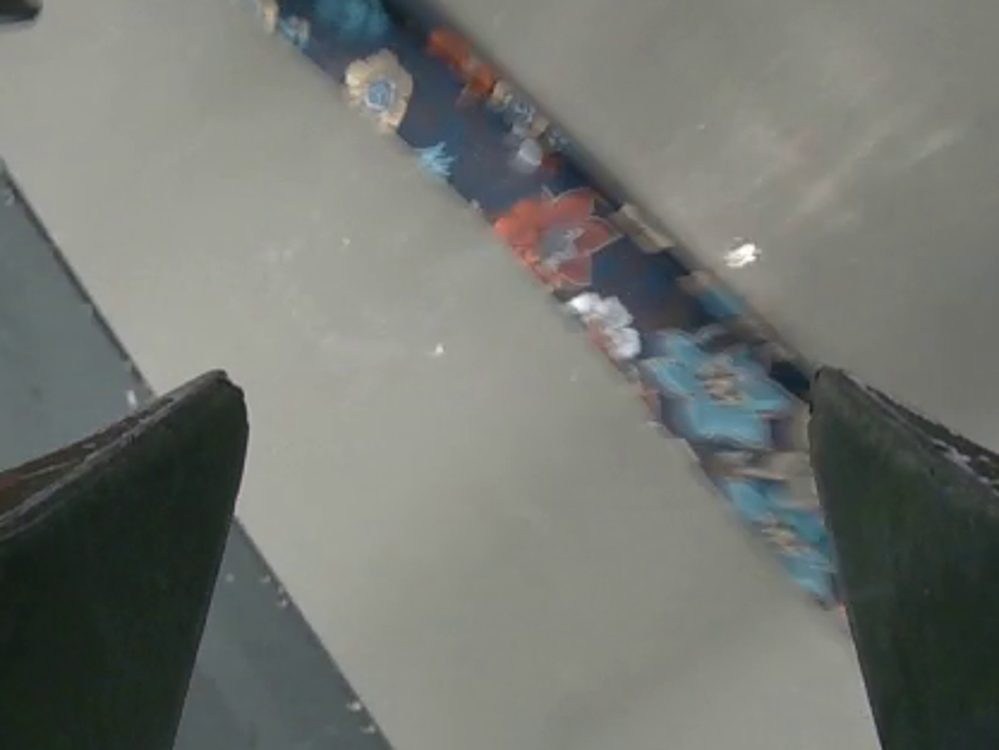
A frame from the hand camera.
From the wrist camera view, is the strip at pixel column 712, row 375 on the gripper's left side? Nope.
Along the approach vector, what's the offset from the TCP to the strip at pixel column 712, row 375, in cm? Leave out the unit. 7.1
